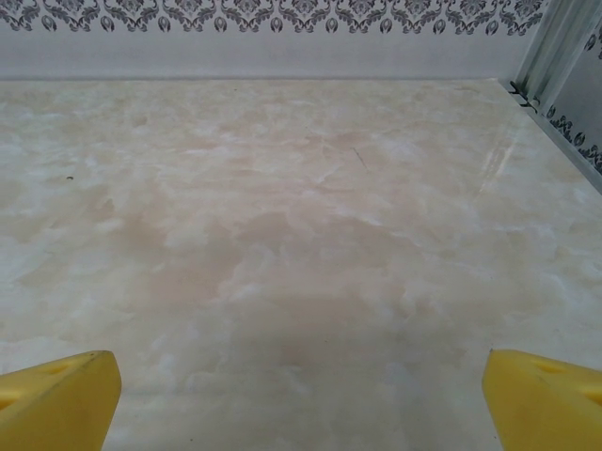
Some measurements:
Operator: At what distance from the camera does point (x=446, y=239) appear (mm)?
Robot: 244 mm.
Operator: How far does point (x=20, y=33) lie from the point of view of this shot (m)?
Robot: 0.384 m.
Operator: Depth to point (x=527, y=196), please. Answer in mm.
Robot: 275 mm.
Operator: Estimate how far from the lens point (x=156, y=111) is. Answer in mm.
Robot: 346 mm.
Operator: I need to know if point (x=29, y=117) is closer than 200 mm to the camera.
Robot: No.
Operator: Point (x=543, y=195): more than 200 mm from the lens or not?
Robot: Yes.
